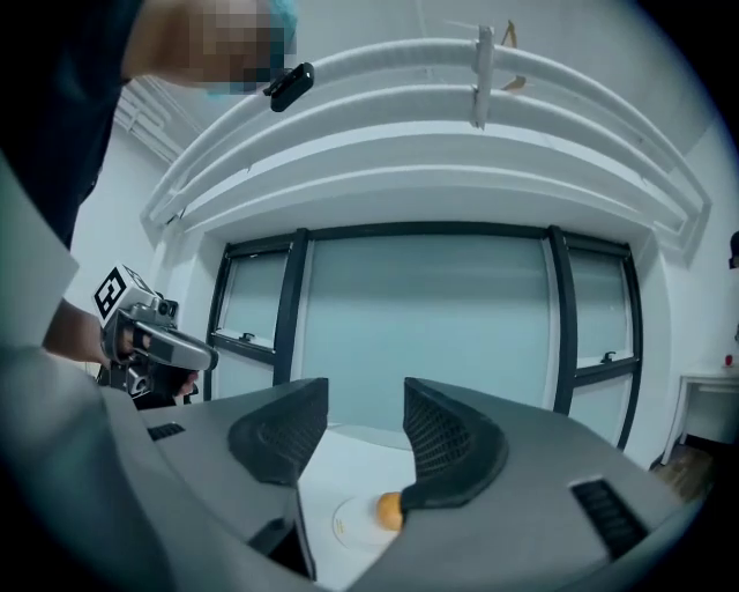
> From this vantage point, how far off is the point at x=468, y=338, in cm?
87.9 cm, roughly.
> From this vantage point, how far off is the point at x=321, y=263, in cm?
122.2 cm, roughly.
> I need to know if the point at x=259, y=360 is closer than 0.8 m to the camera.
No.
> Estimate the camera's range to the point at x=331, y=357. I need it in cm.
Depth: 105.3 cm.
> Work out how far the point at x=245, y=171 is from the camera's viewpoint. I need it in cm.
84.6 cm from the camera.
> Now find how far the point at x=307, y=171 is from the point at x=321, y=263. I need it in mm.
Around 617 mm.
